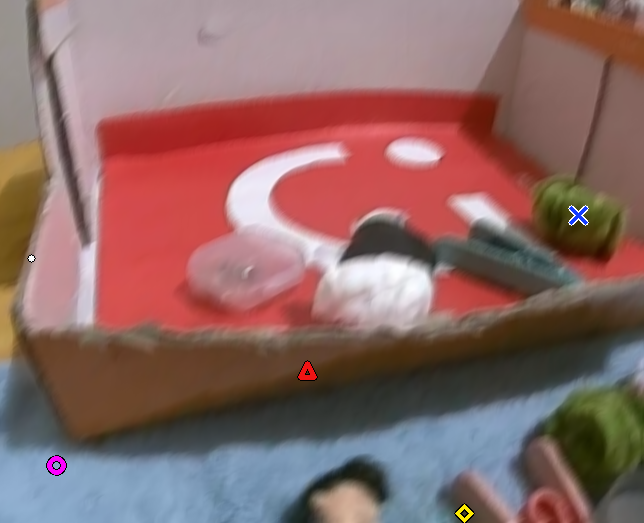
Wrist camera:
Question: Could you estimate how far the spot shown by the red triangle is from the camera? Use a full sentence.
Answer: Relative to the camera, the spot shown by the red triangle sits at a depth of 125 millimeters.

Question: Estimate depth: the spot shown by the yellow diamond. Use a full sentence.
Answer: The scene depth at the spot shown by the yellow diamond is 117 millimeters.

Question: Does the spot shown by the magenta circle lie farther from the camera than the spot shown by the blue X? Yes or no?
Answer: No

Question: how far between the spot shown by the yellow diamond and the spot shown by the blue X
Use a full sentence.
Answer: A straight line from the spot shown by the yellow diamond to the spot shown by the blue X would be 141 millimeters long.

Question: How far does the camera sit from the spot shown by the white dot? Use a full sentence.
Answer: The camera sees the spot shown by the white dot at a depth of 122 millimeters.

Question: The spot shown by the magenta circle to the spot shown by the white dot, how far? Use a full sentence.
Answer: The segment joining the spot shown by the magenta circle and the spot shown by the white dot has a length of 57 millimeters.

